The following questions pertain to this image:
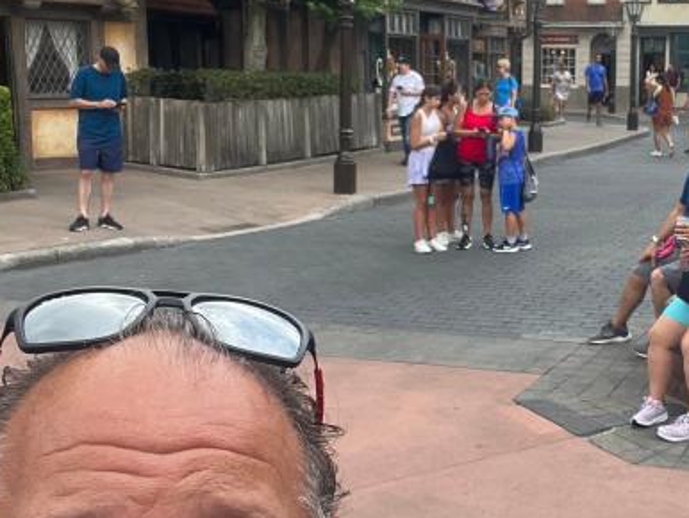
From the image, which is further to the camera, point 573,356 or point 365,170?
point 365,170

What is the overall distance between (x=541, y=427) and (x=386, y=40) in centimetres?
2040

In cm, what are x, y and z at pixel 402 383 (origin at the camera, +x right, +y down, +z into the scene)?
(36, 76, 695)

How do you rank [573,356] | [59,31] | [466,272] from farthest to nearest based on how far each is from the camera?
1. [59,31]
2. [466,272]
3. [573,356]

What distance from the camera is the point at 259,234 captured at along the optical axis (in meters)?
13.0

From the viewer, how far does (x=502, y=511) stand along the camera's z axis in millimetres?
4896

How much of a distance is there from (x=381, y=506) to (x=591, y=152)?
21957 mm

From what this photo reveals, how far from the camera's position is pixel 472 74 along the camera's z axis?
31791mm

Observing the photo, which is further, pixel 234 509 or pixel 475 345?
pixel 475 345

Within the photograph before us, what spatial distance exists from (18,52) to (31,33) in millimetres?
519

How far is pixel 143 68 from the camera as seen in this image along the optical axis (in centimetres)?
1870

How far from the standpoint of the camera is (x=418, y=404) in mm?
6499

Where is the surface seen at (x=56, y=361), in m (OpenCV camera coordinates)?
(-0.34, 0.12, 1.43)

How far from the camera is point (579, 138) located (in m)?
29.6

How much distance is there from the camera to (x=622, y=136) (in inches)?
1212

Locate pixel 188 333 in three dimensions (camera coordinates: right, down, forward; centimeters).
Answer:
(-19, 9, 145)

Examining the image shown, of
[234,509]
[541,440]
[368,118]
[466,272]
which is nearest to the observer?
[234,509]

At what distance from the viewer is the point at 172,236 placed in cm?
1256

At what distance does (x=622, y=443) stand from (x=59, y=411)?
15.6ft

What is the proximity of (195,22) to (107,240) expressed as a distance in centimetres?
1097

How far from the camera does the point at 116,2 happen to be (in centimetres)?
1791

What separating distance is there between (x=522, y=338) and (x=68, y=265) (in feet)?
17.0

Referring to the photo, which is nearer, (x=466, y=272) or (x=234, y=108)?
(x=466, y=272)
